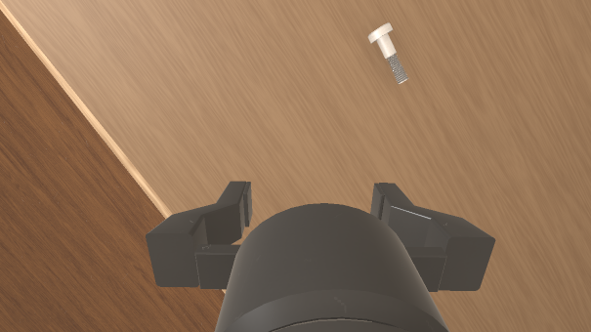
What do the fingertips have to move, sideways, up/down and forward/back, to reach the bolt seen at 389,51? Answer: Approximately 0.051 meters to the right, 0.073 meters up and 0.066 meters forward.
At what distance from the camera does the spot at pixel 192,47 appear? Answer: Estimated at 0.228 meters.
How far must the end effector move forward until its tips are level with the spot at pixel 400,1? Answer: 0.080 meters in the pointing direction.
Check whether the end effector's approach axis comes within 0.048 meters of the spot at pixel 400,1. Answer: No.
